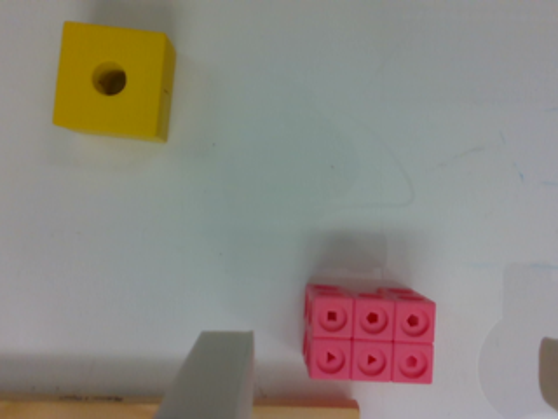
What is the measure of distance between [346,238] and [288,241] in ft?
0.10

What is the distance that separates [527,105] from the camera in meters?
0.30

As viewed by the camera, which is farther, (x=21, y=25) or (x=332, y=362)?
(x=21, y=25)

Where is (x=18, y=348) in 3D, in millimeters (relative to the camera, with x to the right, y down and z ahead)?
(-139, 75, 287)

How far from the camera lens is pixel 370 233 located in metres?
0.29

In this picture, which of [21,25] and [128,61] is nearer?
[128,61]

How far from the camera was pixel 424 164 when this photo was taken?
0.969ft

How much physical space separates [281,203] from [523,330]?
151 millimetres

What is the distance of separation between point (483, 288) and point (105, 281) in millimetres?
206

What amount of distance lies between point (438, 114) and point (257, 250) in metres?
0.12

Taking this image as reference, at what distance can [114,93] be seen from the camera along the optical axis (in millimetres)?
278

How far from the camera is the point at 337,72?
0.963 feet

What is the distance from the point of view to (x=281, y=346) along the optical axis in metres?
0.29

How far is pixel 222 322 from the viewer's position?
0.957ft

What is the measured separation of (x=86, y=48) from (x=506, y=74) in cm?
22.1

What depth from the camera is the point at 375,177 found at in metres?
0.29

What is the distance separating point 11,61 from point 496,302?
29.3 cm

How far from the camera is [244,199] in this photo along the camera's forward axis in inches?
11.49

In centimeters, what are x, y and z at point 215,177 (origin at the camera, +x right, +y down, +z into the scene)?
(-3.5, -1.7, 29.1)

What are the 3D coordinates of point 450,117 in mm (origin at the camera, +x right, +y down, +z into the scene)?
(94, -50, 296)

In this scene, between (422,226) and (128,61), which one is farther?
(422,226)
